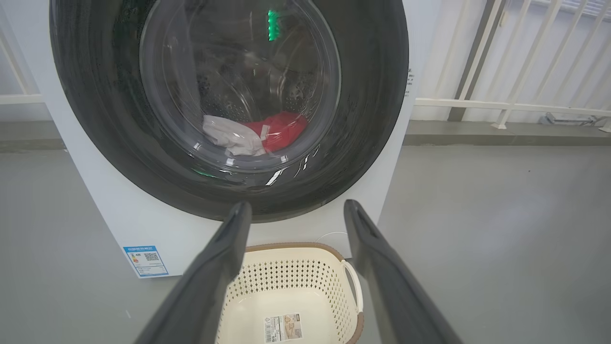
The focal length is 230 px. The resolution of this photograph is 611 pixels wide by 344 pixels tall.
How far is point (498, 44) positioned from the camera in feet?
3.788

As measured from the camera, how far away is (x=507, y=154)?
1332mm

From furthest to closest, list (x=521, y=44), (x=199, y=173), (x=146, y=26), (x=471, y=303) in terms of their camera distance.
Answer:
(x=521, y=44)
(x=471, y=303)
(x=199, y=173)
(x=146, y=26)

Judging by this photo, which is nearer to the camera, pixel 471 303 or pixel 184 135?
pixel 184 135

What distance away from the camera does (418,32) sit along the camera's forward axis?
1.092 ft

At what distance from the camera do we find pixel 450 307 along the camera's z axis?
22.71 inches

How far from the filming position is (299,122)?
0.449 meters

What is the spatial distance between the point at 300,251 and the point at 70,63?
48.3 cm

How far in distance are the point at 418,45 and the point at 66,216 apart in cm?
95.0

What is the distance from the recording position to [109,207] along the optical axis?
1.367 ft

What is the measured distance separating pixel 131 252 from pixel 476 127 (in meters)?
1.721

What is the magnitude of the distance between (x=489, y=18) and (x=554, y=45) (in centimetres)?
41.6

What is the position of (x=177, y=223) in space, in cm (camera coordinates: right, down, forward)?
(-26.0, 8.1, 46.2)

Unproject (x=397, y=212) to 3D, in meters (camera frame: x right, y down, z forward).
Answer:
(0.341, 0.111, 0.863)

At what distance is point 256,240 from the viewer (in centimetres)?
54.2

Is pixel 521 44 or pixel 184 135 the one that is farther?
pixel 521 44

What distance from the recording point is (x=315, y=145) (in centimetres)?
44.4

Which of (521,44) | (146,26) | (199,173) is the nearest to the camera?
(146,26)

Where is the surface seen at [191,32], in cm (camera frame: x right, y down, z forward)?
(-17.6, -23.0, 34.2)

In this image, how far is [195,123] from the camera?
41.4cm

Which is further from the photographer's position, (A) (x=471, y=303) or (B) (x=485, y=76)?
(B) (x=485, y=76)

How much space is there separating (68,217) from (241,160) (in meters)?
0.594

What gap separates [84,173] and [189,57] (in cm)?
26.1
